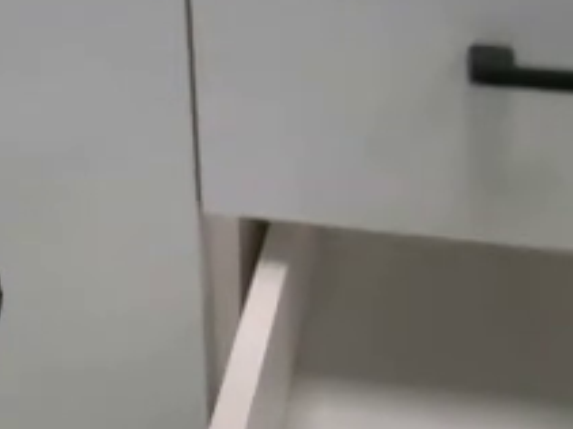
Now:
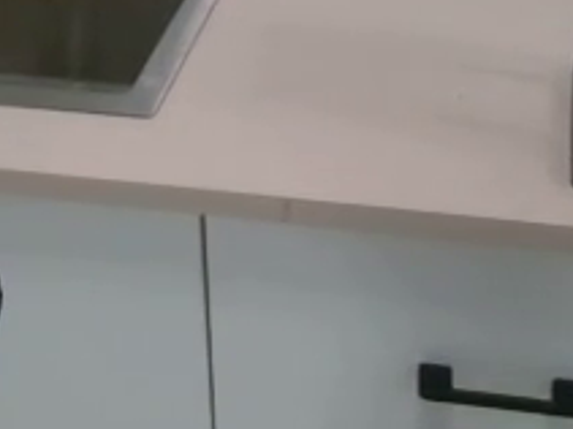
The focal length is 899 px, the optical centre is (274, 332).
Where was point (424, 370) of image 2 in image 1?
[477, 54]
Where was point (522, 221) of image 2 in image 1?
out of view
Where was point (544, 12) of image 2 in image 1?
out of view
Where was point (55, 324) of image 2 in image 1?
out of view
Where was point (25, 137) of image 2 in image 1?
out of view
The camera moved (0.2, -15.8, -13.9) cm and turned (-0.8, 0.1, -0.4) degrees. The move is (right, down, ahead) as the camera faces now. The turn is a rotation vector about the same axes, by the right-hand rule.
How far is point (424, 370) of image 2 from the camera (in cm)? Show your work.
In image 1: (477, 54)
Lens distortion: small
With the camera's turn undone = (477, 54) rotated by (0.8, -0.1, 0.4) degrees = (478, 42)
Disparity in y = 42 − 370 = -328 px
Pixels from centre = 42 − 332 = -290 px
Depth = (focal length × move down − pixels from centre × move ahead) / disparity = (899 × (-15.8) − (-290) × (-13.9)) / (-328) = (-14204.2 − 4031) / (-328) = -18235.2 / (-328) = 55.6 cm
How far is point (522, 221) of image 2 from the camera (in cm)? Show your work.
In image 1: out of view, so can't triangulate
Depth by eye ≈ 45.5 cm
